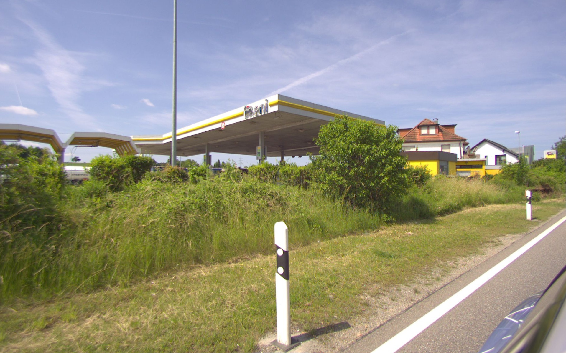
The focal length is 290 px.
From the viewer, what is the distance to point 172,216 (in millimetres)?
5657

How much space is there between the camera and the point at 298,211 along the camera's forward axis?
7600 millimetres

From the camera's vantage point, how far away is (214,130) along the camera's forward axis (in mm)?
25401

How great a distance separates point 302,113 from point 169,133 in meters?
18.4

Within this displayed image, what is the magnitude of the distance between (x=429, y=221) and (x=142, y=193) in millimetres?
8698

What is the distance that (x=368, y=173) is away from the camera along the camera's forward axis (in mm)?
9807

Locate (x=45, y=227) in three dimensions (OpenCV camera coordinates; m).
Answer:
(-3.86, 0.87, 4.83)

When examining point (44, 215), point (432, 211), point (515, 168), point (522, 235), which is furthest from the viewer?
point (515, 168)

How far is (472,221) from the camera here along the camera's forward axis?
391 inches

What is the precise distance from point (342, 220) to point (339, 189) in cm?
126

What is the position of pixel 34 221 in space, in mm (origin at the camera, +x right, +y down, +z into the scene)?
(-3890, 733, 4649)

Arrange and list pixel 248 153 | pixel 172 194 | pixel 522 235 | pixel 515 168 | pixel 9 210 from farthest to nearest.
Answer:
pixel 248 153, pixel 515 168, pixel 522 235, pixel 172 194, pixel 9 210

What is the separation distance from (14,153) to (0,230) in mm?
1328

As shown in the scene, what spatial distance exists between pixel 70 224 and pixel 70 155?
2317cm

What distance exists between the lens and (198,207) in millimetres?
6367

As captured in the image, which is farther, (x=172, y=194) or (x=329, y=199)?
(x=329, y=199)

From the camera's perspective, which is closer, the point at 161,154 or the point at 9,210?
the point at 9,210

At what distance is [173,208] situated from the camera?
556 cm

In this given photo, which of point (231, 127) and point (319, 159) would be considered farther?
point (231, 127)

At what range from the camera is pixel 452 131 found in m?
41.3

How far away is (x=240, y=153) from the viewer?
45.4 metres

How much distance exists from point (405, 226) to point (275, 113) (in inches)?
479

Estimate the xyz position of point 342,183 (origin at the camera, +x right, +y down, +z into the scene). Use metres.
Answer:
(2.23, 0.35, 10.20)
